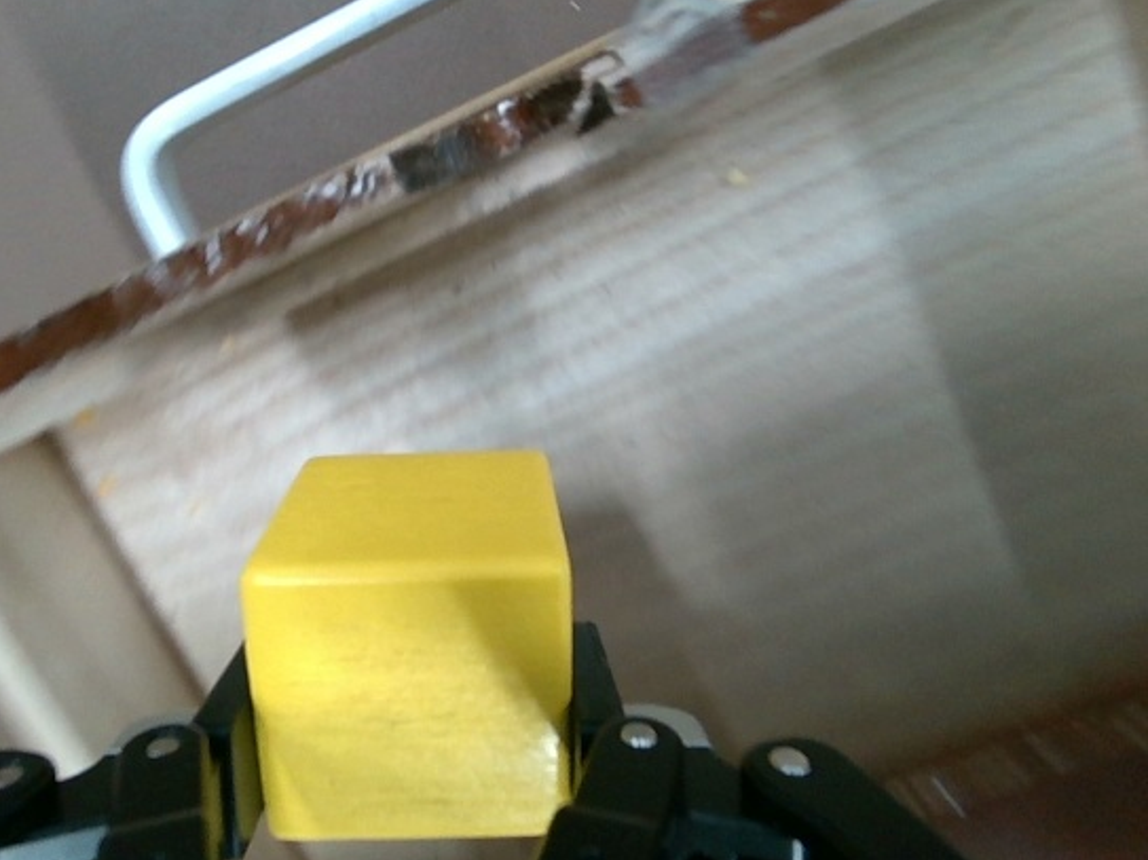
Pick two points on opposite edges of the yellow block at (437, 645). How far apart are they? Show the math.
Real span ≈ 5.0 cm
Edges: (247, 650), (568, 642)
Span in the image = sqrt((568 - 247)^2 + (650 - 642)^2) = 321 px
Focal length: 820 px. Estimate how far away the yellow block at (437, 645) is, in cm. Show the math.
Depth = focal length * real span / span in the image = 820 * 5.0 / 321 = 12.8 cm
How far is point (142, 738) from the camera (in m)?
0.12
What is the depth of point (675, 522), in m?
0.23
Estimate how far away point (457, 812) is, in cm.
13.0
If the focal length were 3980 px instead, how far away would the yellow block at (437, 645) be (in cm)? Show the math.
Depth = focal length * real span / span in the image = 3980 * 5.0 / 321 = 62.0 cm
